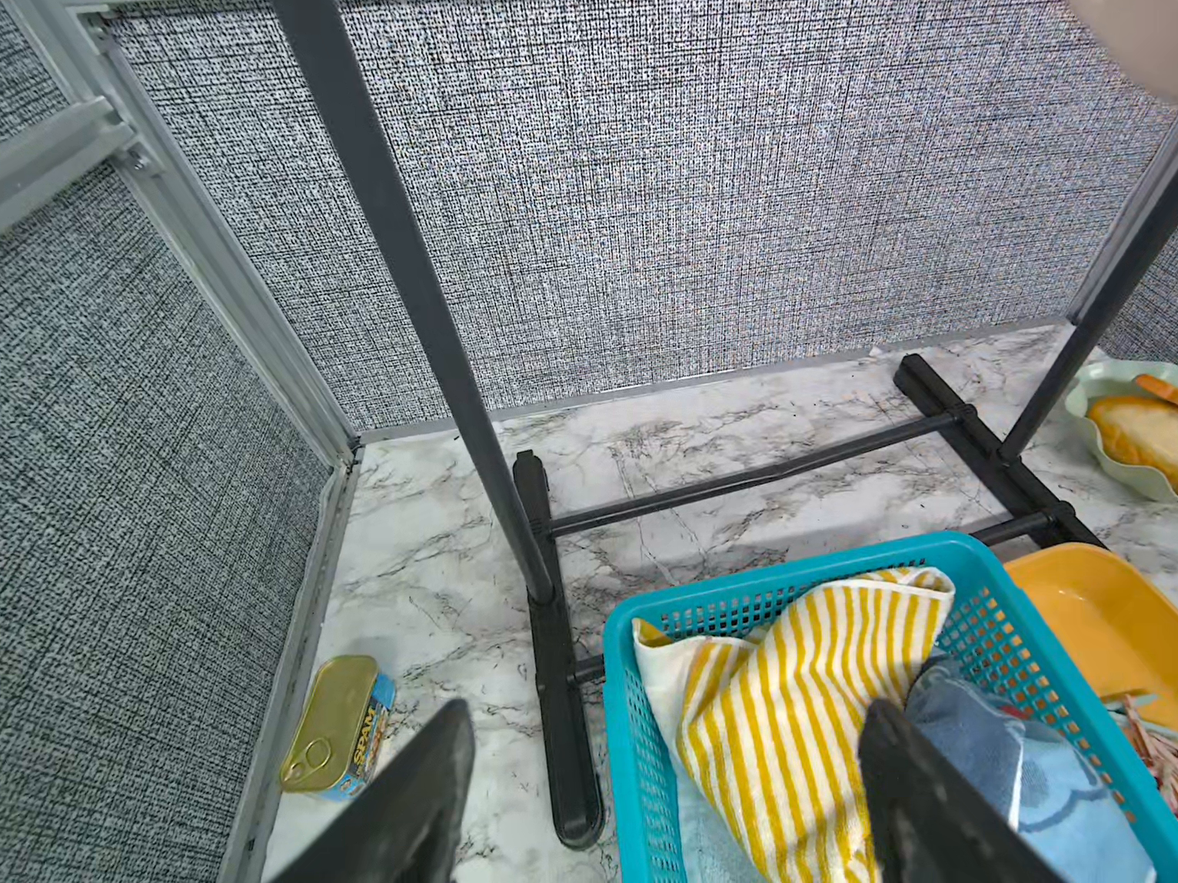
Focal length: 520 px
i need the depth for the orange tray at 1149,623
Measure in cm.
It's about 46.9 centimeters away.
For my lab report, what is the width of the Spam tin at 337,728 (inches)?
roughly 2.6 inches
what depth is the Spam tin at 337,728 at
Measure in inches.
I'd estimate 16.3 inches.
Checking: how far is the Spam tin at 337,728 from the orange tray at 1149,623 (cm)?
Looks like 71.2 centimeters.
